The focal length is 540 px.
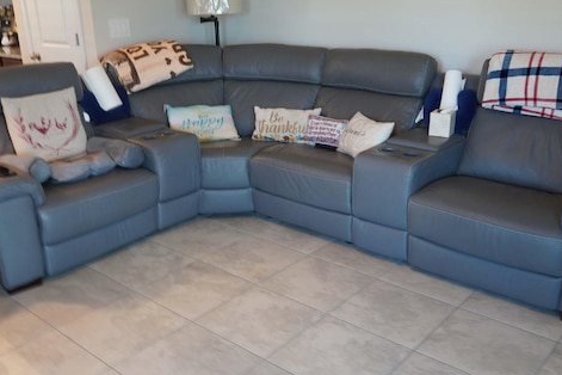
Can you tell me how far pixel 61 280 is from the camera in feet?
8.95

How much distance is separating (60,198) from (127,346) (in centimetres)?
88

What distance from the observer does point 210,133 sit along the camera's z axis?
3680 mm

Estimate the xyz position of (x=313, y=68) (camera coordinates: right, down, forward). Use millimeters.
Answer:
(217, -808, 3758)

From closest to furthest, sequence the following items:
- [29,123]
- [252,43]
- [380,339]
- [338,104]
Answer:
[380,339] < [29,123] < [338,104] < [252,43]

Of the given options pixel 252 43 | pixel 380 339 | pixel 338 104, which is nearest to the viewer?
pixel 380 339

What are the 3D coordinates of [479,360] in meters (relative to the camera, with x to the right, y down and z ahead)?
(0.77, 0.68, 2.13)

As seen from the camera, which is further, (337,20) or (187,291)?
(337,20)

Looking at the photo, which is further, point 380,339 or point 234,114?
point 234,114

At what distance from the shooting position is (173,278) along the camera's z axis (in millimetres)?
2746

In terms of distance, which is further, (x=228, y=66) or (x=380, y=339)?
(x=228, y=66)

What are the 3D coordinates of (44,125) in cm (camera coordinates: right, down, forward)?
(-135, -35, 306)

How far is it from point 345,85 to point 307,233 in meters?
1.05

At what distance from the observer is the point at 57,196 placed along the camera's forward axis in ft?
8.76

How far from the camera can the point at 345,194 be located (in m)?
2.96

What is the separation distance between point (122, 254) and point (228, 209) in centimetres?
75

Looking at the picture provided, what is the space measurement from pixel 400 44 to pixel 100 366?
273 centimetres

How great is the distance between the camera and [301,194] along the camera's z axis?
315 centimetres

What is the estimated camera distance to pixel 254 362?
211 centimetres

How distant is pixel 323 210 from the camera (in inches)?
122

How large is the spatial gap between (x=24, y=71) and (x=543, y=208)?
2.84 meters

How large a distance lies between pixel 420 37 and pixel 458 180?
1.15 meters

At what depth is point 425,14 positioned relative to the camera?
11.5 ft
